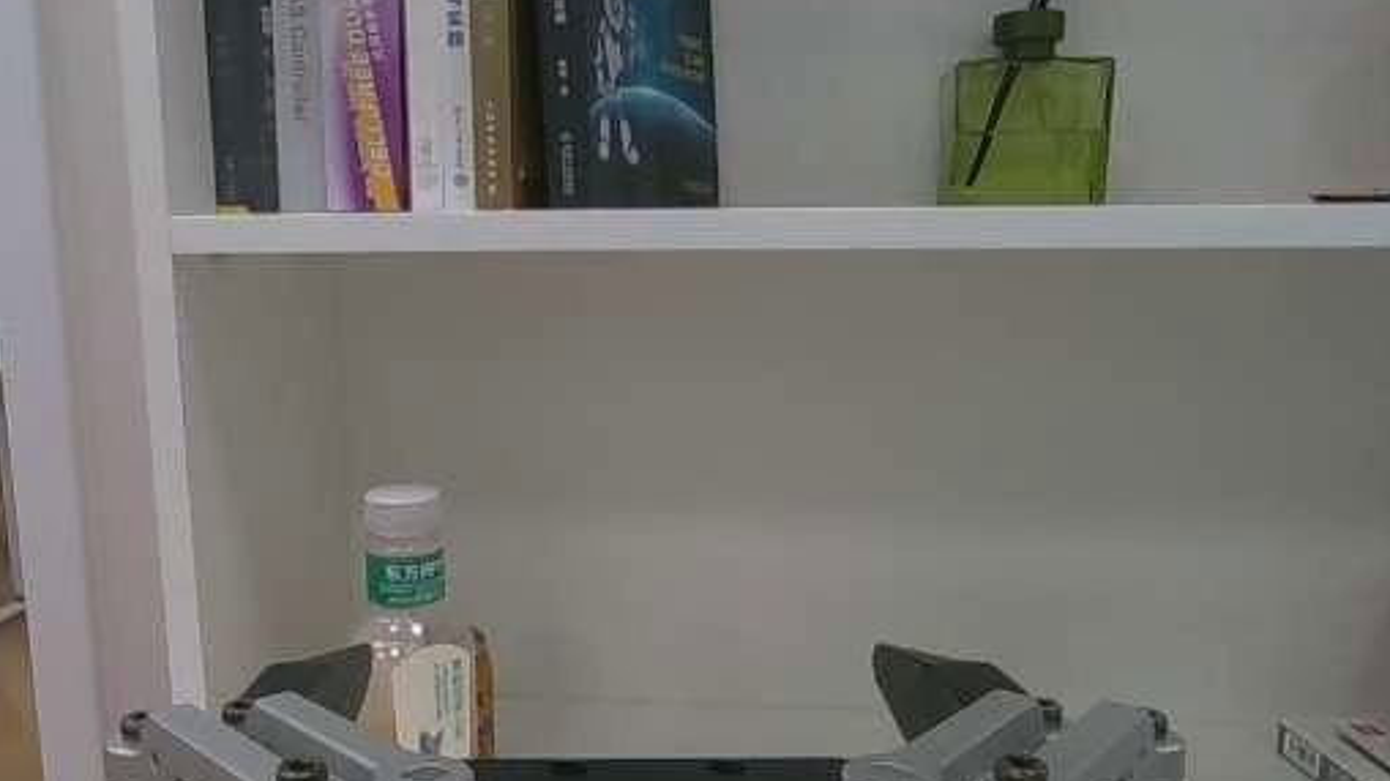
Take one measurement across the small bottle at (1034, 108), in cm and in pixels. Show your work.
Actual size ≈ 9.1 cm
Edges: (952, 103), (1110, 114)
Size in the image = √((1110 − 952)² + (114 − 103)²) = 158 px
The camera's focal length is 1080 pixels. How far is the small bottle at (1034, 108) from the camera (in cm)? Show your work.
Depth = focal length × actual size ÷ size in the image = 1080 × 9.1 ÷ 158 = 62.2 cm
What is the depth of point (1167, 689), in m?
0.728
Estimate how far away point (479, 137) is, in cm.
52.2
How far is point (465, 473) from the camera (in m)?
0.761
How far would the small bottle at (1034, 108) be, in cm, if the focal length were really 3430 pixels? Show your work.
Depth = focal length × actual size ÷ size in the image = 3430 × 9.1 ÷ 158 = 197.6 cm
